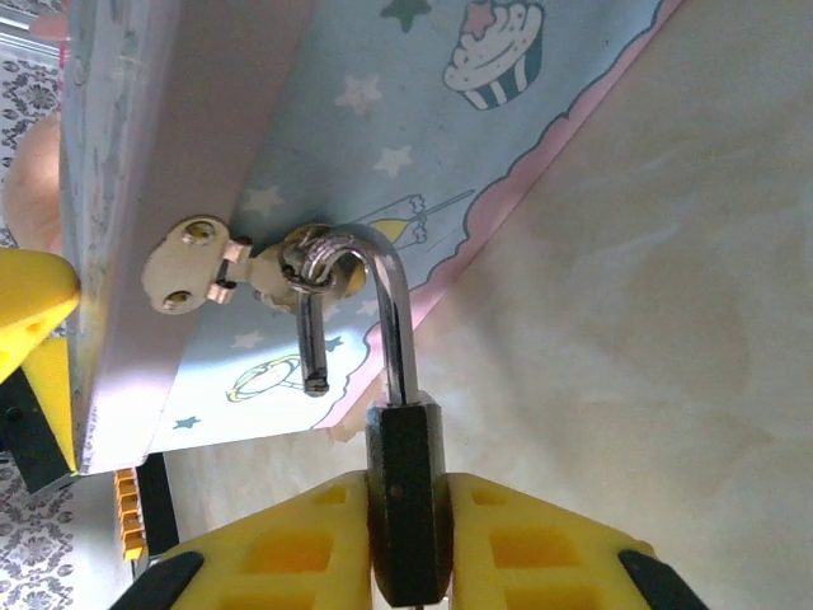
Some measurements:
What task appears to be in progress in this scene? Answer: Placing or removing a padlock on a box's latch
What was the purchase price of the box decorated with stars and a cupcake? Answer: The price of the box cannot be determined from the photo.
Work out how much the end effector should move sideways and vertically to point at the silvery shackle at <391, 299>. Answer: Left 3 mm, then up 38 mm.
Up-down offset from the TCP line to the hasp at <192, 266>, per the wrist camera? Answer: Up 43 mm.
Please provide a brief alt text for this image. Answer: Yellow gripper holding an open padlock at a decorated box
